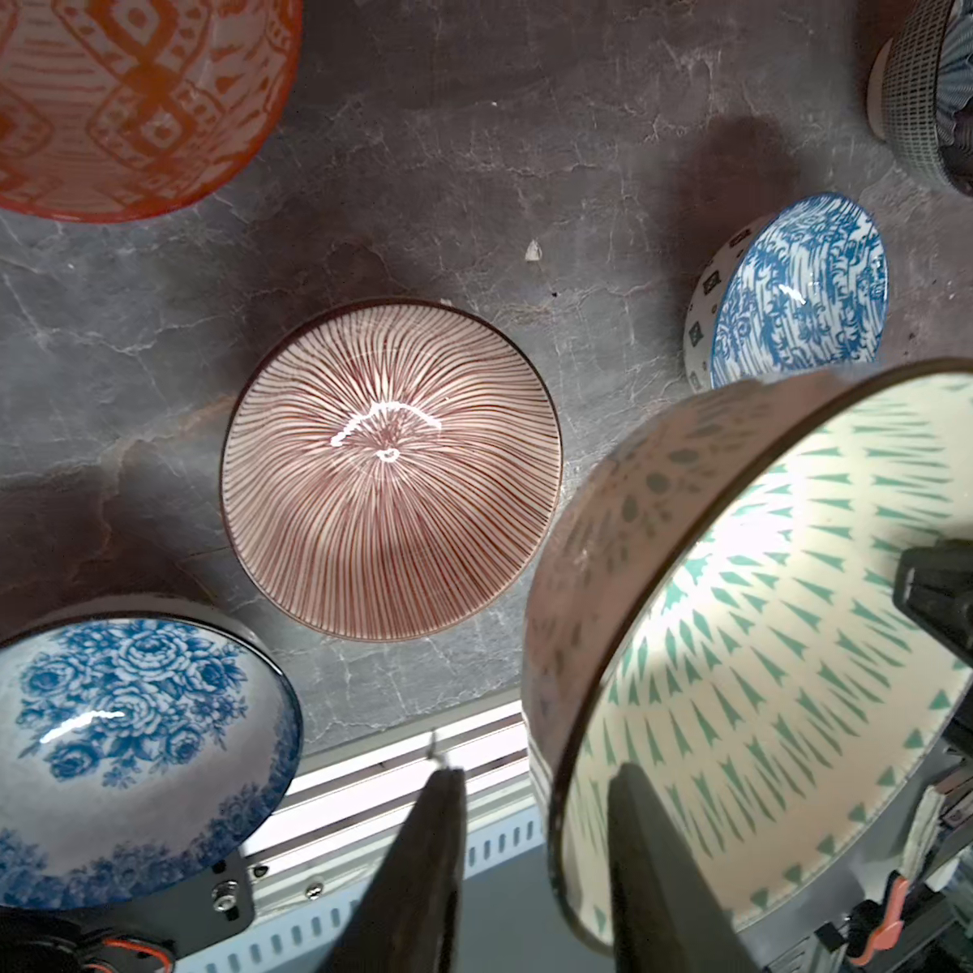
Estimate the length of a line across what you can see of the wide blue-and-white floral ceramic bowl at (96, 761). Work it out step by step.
Real size ≈ 10.5 cm
Edges: (29, 631), (158, 890)
Size in pixels = √((158 - 29)² + (890 - 631)²) = 289 px
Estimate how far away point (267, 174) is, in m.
0.200
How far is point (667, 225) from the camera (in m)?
0.279
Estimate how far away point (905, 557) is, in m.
0.128
